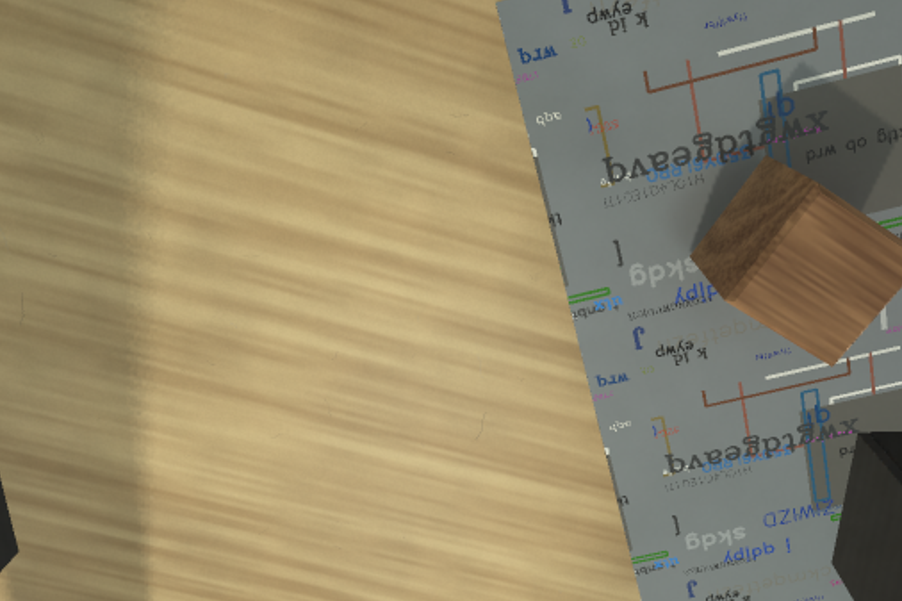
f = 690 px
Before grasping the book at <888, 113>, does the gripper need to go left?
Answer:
No
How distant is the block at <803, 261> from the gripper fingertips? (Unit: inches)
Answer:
Around 4.3 inches, I'd say.
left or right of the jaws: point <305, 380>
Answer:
Hmm, left.
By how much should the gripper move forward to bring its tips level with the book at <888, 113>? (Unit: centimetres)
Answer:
It's 11.0 centimetres.
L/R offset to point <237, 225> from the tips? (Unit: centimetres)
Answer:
7.4 centimetres left to line up with point <237, 225>.
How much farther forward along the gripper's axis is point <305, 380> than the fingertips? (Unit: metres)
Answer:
That'd be 0.133 metres.
